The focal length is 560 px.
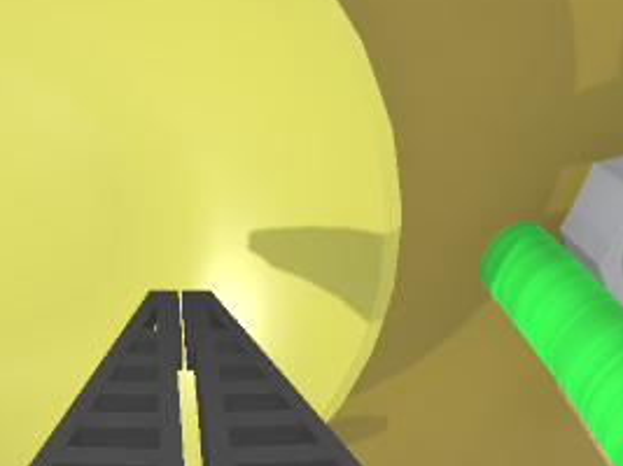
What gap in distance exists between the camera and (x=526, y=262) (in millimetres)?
142

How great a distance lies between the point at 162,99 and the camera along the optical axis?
0.11 m

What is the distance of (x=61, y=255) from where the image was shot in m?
0.12

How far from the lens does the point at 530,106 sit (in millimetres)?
139

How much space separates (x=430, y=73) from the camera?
12.8 cm

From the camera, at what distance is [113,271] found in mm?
128

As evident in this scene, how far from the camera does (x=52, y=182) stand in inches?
4.49

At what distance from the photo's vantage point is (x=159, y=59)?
4.05 inches

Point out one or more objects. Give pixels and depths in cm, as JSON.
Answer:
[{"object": "nut", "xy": [614, 217], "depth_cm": 14.1}, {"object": "cylinder", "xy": [610, 371], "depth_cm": 10.7}]

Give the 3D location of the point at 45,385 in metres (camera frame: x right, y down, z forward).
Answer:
(-0.071, 0.042, 0.136)

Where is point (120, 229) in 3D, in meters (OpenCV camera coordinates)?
(-0.044, -0.001, 0.123)
